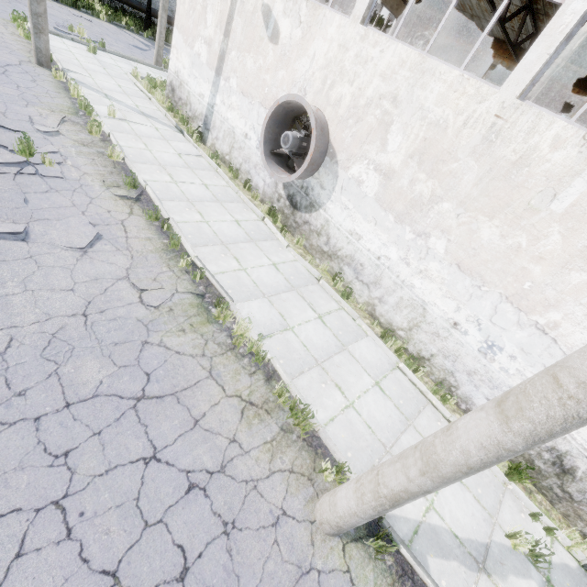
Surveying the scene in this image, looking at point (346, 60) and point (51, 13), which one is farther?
point (51, 13)

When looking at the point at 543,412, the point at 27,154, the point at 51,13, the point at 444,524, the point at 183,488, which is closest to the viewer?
the point at 543,412

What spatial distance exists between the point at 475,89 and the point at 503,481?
7.73 meters

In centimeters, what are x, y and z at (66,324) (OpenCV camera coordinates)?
(-353, 48, 457)

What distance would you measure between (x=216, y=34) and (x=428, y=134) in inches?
354

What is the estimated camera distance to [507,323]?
19.7 ft

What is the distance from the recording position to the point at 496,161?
18.4 ft

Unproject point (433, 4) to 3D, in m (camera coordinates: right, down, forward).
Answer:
(8.97, -18.55, 18.81)

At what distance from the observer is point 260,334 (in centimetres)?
553

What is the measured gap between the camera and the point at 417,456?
285cm

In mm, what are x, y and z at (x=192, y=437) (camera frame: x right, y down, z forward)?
(-1438, 2049, 4164)

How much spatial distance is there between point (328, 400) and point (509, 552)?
3.80m

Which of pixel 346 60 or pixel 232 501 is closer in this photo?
pixel 232 501

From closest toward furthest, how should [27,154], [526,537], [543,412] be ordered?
1. [543,412]
2. [526,537]
3. [27,154]

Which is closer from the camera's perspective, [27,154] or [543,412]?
[543,412]

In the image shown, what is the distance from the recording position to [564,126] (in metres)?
4.91

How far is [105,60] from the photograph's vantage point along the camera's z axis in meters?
14.6

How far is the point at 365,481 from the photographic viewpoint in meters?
3.41

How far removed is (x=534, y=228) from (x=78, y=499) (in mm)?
7971

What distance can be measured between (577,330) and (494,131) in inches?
156

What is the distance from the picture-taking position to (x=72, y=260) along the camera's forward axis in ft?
17.9

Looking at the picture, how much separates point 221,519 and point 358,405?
312 cm

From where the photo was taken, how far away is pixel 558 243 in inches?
206
